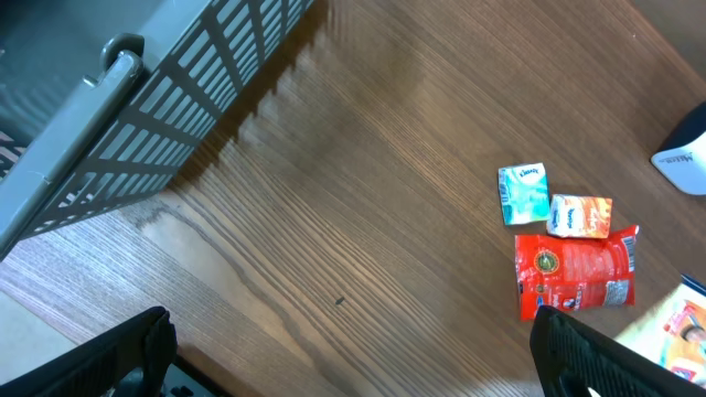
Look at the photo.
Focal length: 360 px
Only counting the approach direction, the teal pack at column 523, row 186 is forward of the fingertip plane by 0.330 m.
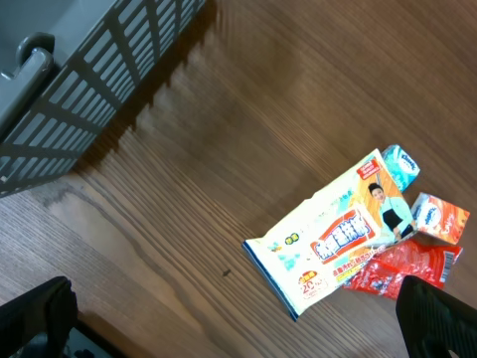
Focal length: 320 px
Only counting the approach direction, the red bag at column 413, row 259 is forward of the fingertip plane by 0.276 m.
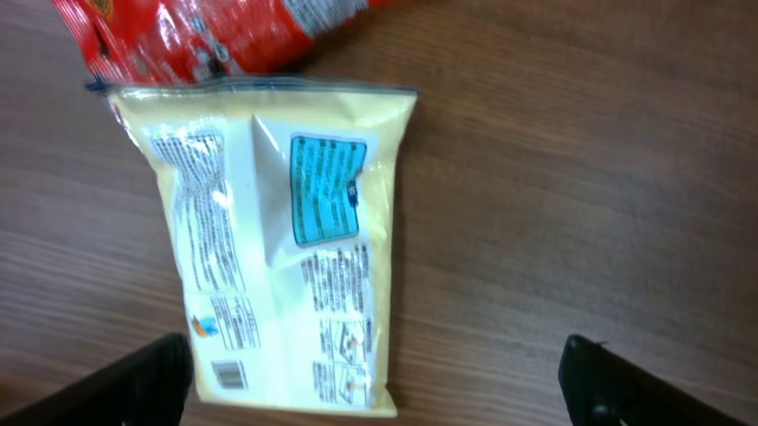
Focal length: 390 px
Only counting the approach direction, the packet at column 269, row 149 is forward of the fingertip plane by 0.092 m.
